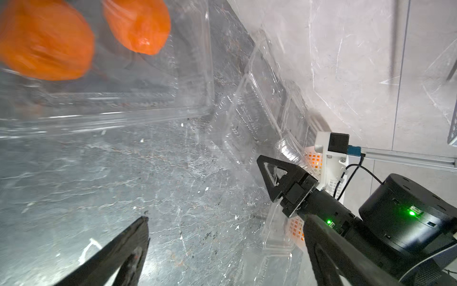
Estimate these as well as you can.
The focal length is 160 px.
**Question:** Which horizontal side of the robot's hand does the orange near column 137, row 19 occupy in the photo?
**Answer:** left

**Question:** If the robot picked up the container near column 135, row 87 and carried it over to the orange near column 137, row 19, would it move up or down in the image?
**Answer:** up

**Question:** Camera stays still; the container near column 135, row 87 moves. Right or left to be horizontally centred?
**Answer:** right

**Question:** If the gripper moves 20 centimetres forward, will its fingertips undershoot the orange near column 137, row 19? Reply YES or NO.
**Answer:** NO.

